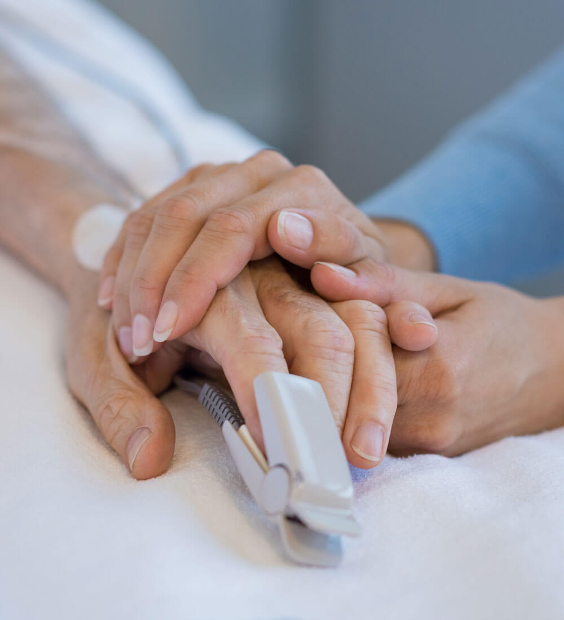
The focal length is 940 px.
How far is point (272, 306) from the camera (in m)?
0.285
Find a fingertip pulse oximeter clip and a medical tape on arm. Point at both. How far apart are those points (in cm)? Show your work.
Fingertip pulse oximeter clip: at (291, 463), depth ~ 22.4 cm
Medical tape on arm: at (97, 234), depth ~ 36.3 cm
Offset in the image plane ~ 9.9 cm
Depth offset = 36.3 - 22.4 = 13.9 cm
Distance = sqrt(offset in the image plane**2 + depth offset**2) = sqrt(9.9**2 + 13.9**2) = 17.1 cm
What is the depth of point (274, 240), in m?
0.287
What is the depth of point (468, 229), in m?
0.423
